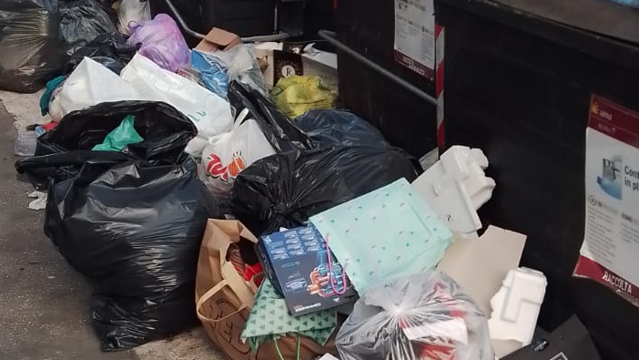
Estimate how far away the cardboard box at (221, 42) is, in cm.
605.1
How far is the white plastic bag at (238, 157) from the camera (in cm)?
421.5
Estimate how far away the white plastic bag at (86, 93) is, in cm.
486.7
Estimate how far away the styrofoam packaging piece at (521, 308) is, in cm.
286.9
